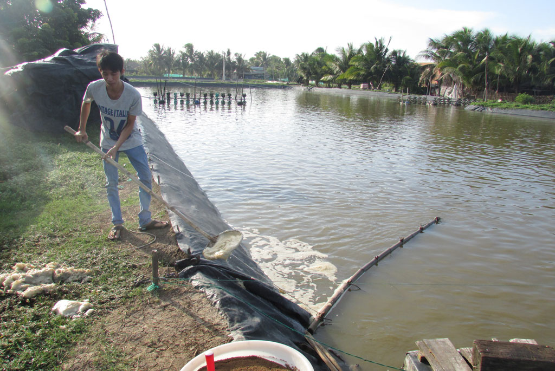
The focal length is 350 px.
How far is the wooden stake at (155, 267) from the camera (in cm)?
309.4
